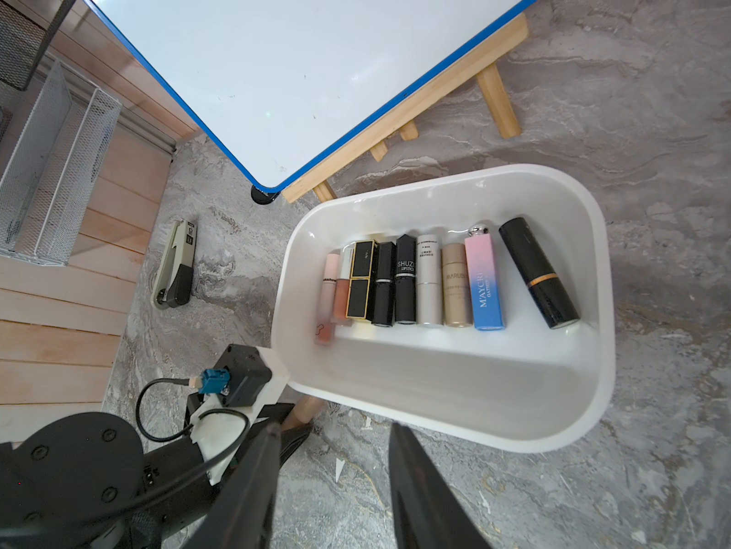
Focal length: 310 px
- closer one (point (259, 447), point (412, 346)): point (259, 447)
- farther object (point (64, 239) | point (395, 34)): point (64, 239)
- lens-to-point (314, 384) distance (cm): 25.9
- point (64, 239) → point (629, 293) length (cm): 76.8
- point (578, 464) observed depth (cm): 21.3
